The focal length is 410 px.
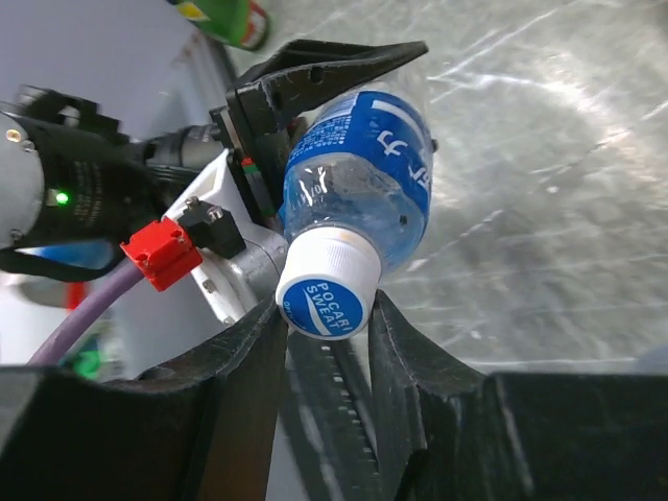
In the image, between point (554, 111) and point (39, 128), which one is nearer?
point (39, 128)

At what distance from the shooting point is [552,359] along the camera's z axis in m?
0.333

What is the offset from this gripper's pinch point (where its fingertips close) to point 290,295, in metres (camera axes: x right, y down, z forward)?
(-0.010, -0.004, -0.025)

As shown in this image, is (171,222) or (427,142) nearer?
(171,222)

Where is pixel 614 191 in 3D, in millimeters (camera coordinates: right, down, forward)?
(210, -44, 313)

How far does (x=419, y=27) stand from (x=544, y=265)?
27.3cm

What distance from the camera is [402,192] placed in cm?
15.1

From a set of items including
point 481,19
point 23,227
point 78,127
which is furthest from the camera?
point 481,19

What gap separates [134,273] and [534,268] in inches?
12.36

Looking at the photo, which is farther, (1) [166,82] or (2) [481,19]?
(1) [166,82]

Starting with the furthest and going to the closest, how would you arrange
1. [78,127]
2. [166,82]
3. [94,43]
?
[166,82] → [94,43] → [78,127]

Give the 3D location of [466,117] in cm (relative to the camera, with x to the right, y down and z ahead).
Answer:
(11.8, -12.5, 38.9)

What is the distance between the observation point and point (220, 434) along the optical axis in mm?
71

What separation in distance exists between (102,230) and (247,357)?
0.139 meters

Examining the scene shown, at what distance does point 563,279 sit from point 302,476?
0.375 m

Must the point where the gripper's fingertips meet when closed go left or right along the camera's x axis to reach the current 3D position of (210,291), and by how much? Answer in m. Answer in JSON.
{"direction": "left", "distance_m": 0.043}

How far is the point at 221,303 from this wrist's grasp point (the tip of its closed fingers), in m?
0.040

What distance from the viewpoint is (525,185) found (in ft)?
1.158

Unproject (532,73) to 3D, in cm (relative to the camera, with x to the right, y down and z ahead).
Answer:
(16.6, -15.1, 35.3)

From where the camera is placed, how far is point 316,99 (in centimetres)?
18.3

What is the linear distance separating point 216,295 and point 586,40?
35.4 cm

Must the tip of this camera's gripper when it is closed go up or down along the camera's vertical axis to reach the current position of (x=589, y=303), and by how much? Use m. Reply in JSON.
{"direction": "down", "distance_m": 0.025}

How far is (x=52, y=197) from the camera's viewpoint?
166 mm

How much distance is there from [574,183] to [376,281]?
274 millimetres

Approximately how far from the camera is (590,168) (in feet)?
1.061

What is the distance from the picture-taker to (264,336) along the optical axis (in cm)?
10.7

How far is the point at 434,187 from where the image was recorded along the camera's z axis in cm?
40.6
